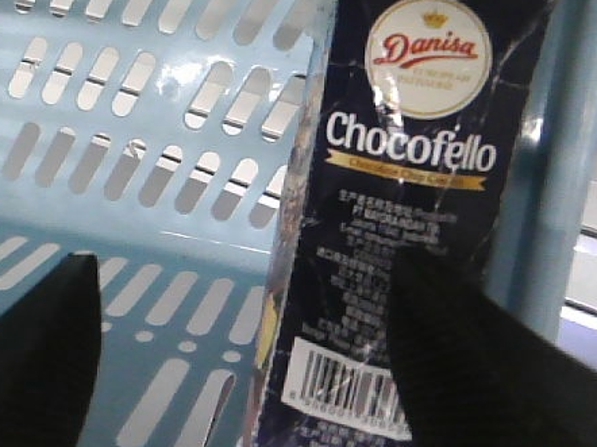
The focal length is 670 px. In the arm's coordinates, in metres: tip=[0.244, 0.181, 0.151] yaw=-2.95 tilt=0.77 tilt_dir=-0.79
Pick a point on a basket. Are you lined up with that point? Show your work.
Basket: at (61, 30)
Going straight down, the gripper lands at: (281, 301)
Offset right in the image ≈ -0.155 m
Offset up in the image ≈ 0.123 m
Image right, in the arm's axes = (cos(yaw), sin(yaw)) = (cos(-2.95), sin(-2.95)) = (-0.982, -0.190)
Image up, in the arm's axes = (-sin(yaw), cos(yaw)) = (0.190, -0.982)
Move = offset right × image right + offset up × image up = -0.155 × (-0.982, -0.190) + 0.123 × (0.190, -0.982) = (0.176, -0.091) m
Target = tip + move = (0.244, 0.181) + (0.176, -0.091) = (0.420, 0.090) m
Length of the move = √(0.176² + (-0.091)²) = 0.198 m
Lined up (within 0.02 m)? 0.198 ≥ 0.02, so no
